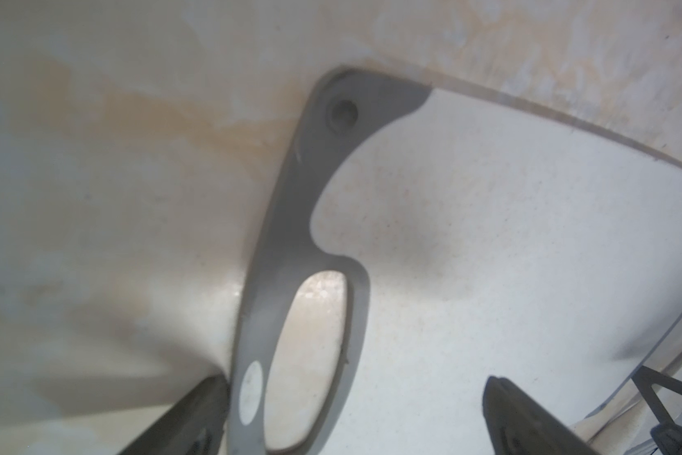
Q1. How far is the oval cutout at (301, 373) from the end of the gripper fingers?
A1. 17 millimeters

